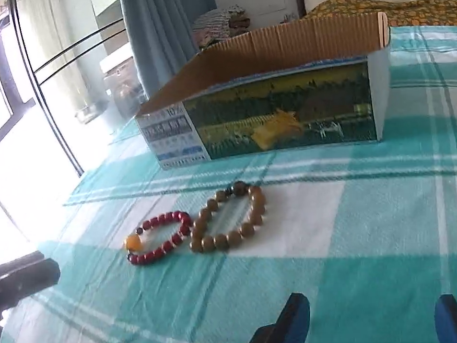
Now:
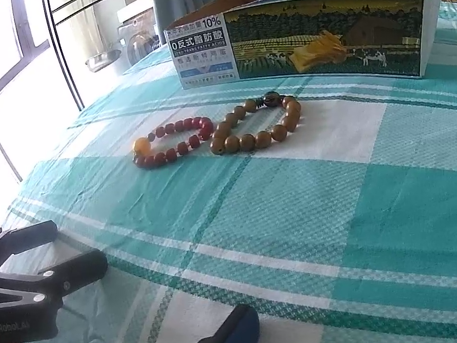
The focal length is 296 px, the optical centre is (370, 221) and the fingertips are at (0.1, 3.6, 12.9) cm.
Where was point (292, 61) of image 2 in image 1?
[255, 140]
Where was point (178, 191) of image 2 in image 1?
[171, 290]
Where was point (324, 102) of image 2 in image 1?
[286, 187]
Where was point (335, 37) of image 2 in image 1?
[289, 115]
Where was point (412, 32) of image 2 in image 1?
[362, 99]
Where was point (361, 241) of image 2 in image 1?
[320, 339]
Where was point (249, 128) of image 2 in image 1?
[222, 222]
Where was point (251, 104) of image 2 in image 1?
[222, 195]
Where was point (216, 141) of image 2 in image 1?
[194, 241]
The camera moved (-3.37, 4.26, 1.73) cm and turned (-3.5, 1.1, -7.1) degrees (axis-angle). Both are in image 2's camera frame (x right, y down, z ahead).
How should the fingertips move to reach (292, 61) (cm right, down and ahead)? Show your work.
Same point in image 1: (255, 140)
Lens distortion: too large to triangulate
Depth ≈ 24.6 cm
Right of the camera ≈ -7.5 cm
Down from the camera ≈ -15.3 cm
From the fingertips = (right, down, depth) - fingertips = (-7.5, -15.3, 24.6) - (0.1, 3.6, 12.9) = (-7.6, -18.9, 11.7) cm
Would closing now pinch that exact spot? no
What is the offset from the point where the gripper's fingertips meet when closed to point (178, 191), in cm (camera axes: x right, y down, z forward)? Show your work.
Same point in image 1: (171, 290)
Lens distortion: too large to triangulate
Depth ≈ 16.4 cm
Right of the camera ≈ -12.7 cm
Down from the camera ≈ -2.0 cm
From the fingertips = (right, down, depth) - fingertips = (-12.7, -2.0, 16.4) - (0.1, 3.6, 12.9) = (-12.8, -5.6, 3.5) cm
Would closing now pinch that exact spot? no
